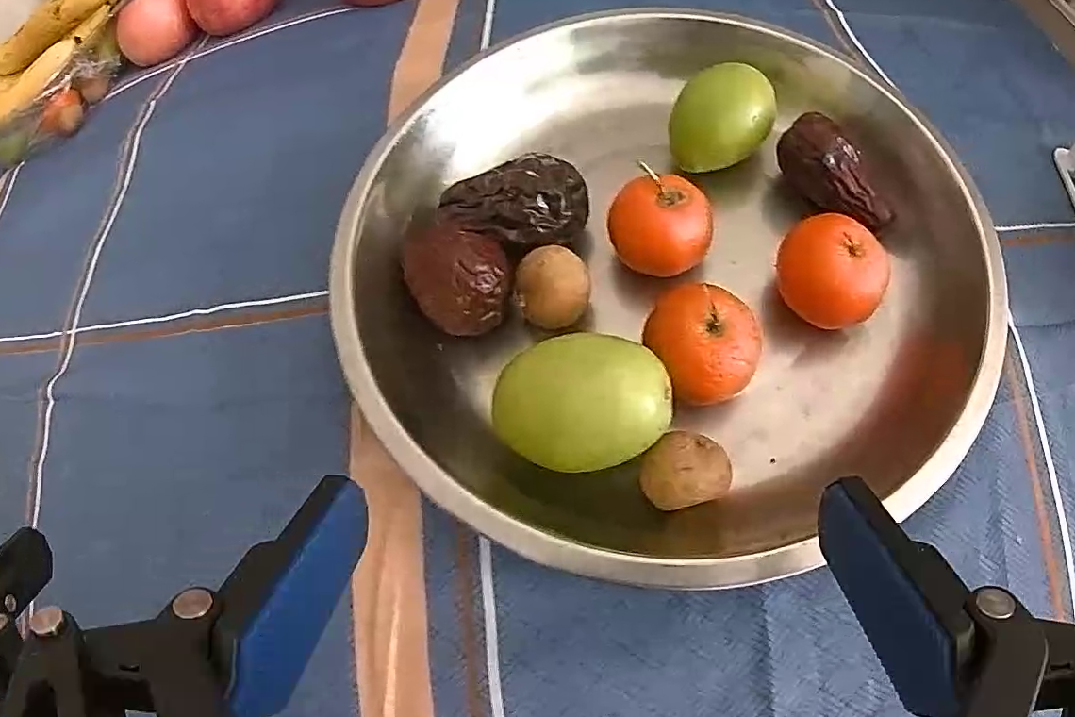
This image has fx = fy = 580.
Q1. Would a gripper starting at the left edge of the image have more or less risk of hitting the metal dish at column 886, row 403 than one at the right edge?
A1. Less

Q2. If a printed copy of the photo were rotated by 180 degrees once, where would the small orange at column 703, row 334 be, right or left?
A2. Left

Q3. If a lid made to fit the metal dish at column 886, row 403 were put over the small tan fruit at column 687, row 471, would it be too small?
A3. No

